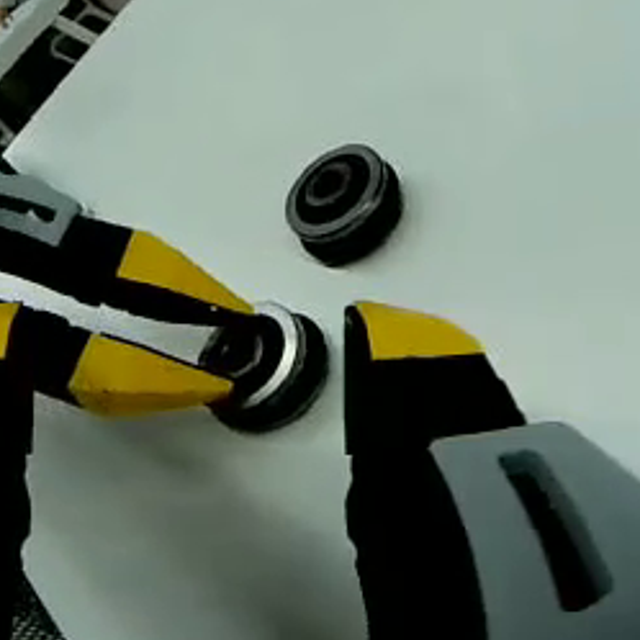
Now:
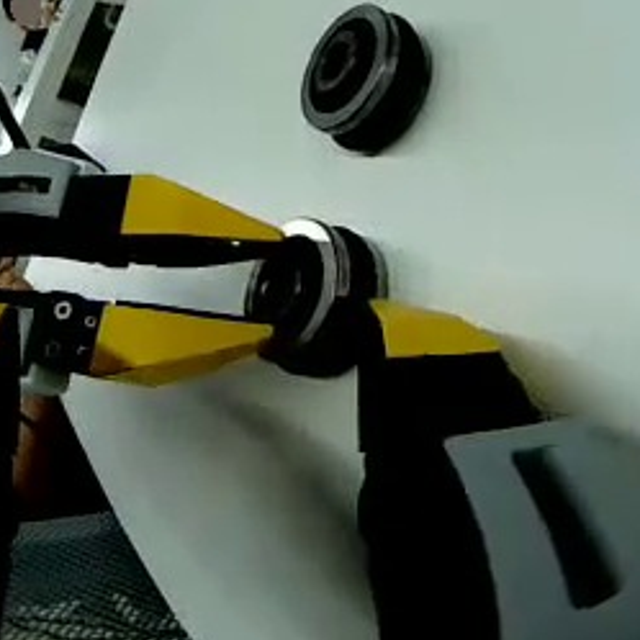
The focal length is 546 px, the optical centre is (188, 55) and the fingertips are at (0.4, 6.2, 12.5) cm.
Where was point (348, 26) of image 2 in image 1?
[344, 159]
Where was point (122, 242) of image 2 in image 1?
[111, 284]
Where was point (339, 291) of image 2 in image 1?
[294, 368]
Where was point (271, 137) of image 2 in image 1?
[250, 227]
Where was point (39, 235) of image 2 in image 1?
[27, 256]
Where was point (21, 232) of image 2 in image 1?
[11, 248]
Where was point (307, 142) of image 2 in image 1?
[282, 240]
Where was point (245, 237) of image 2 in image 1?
[223, 306]
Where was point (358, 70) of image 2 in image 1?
[346, 198]
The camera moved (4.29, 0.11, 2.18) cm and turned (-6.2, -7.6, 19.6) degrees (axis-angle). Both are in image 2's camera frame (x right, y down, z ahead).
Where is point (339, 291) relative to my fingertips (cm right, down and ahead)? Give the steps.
Same point in image 1: (294, 368)
Lens distortion: too large to triangulate
Estimated depth ≈ 12.0 cm
Right of the camera ≈ 3.7 cm
Down from the camera ≈ 5.7 cm
Offset = (right, down, depth) − fingertips = (3.7, 5.7, 12.0) − (0.4, 6.2, 12.5) = (3.3, -0.5, -0.5) cm
If I closed now, would that point be between the fingertips? maybe
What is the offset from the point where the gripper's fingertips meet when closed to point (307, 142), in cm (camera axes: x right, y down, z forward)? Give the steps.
Same point in image 1: (282, 240)
Lens distortion: small
Corrected for the turn = (282, 240) rotated by (6.2, 7.6, -19.6) degrees = (402, 128)
Shift in x = 402 − 307 = 95 px
Pixels from centre = 402 − 188 = 214 px
Depth = (focal length × move right − pixels from centre × move ahead) / shift = (546 × 4.29 − 214 × 2.18) / 95 = (2342.34 − 466.52) / 95 = 1875.82 / 95 = 19.7 cm
Right of the camera = (x − centre x) × depth / focal length = (307 − 188) × 19.7 / 546 = 4.3 cm
Down from the camera = (y − centre y) × depth / focal length = (142 − 55) × 19.7 / 546 = 3.1 cm
Offset = (right, down, depth) − fingertips = (4.3, 3.1, 19.7) − (0.4, 6.2, 12.5) = (3.9, -3.1, 7.2) cm
If I closed now, would that point be between the fingertips? no
